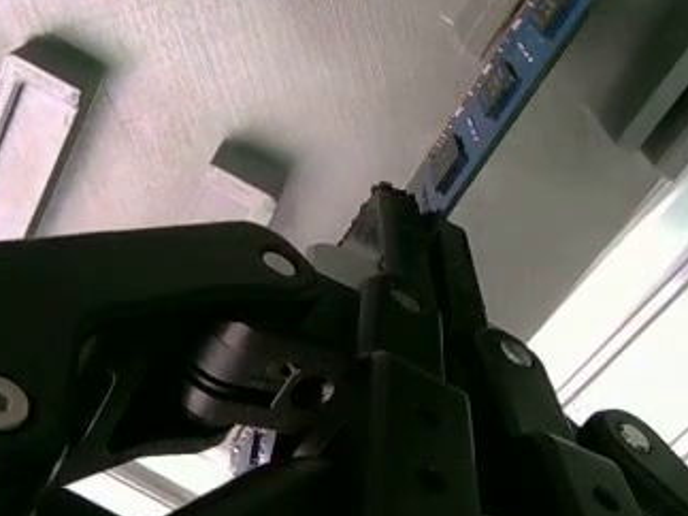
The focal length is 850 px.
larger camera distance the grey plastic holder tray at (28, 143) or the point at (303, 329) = The grey plastic holder tray at (28, 143)
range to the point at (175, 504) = 25.0 cm
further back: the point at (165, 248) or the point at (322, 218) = The point at (322, 218)
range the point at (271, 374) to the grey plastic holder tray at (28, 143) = 10.5 cm
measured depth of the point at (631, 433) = 12.4 cm
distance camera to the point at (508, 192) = 19.6 cm
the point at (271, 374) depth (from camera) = 11.2 cm
